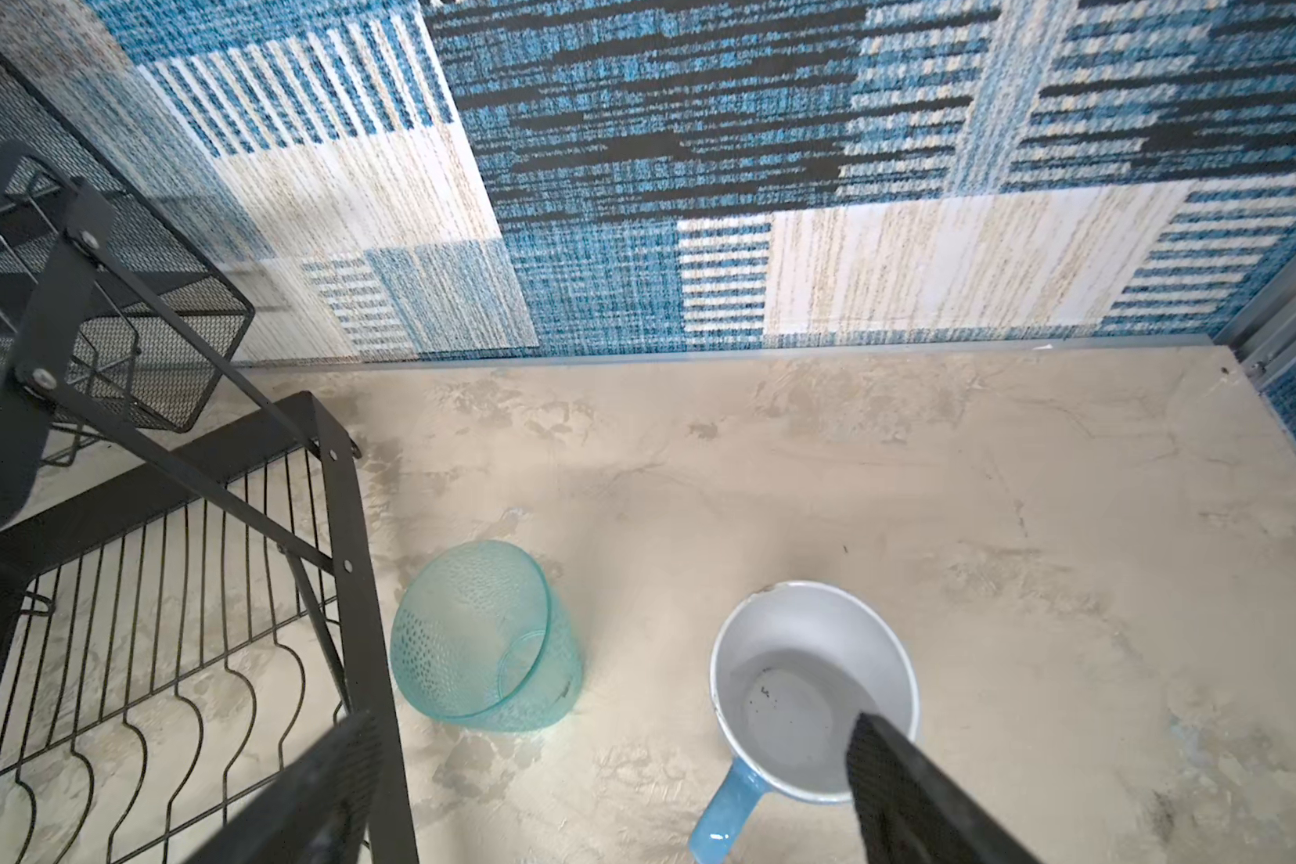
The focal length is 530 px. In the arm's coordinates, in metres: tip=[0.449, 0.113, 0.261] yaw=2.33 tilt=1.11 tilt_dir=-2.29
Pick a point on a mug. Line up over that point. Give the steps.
Mug: at (806, 684)
Spot straight below the gripper: (694, 836)
Offset right in the image ≈ 0.071 m
Offset up in the image ≈ 0.069 m
Image right, in the arm's axes = (cos(yaw), sin(yaw)) = (cos(2.33), sin(2.33)) = (-0.688, 0.725)
Image up, in the arm's axes = (-sin(yaw), cos(yaw)) = (-0.725, -0.688)
Move = offset right × image right + offset up × image up = 0.071 × (-0.688, 0.725) + 0.069 × (-0.725, -0.688) = (-0.099, 0.004) m
Goal = tip + move = (0.449, 0.113) + (-0.099, 0.004) = (0.350, 0.117) m
Distance to move = √((-0.099)² + 0.004²) = 0.099 m
Lined up before moving (within 0.02 m)? 0.099 ≥ 0.02, so no
